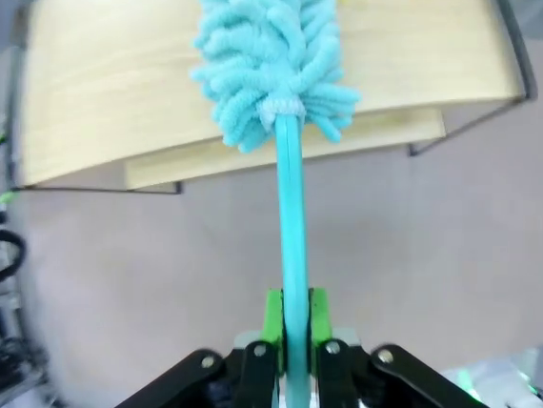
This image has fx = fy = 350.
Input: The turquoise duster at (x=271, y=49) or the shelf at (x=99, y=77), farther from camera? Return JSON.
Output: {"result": "shelf"}
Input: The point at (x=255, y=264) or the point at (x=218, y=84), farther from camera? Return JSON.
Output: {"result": "point at (x=255, y=264)"}
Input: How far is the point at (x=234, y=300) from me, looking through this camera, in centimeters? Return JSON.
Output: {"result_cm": 57.6}
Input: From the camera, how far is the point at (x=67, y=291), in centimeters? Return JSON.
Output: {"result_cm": 62.9}
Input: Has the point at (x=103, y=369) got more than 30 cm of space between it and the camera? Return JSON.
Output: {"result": true}
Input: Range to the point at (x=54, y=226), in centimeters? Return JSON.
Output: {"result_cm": 62.9}
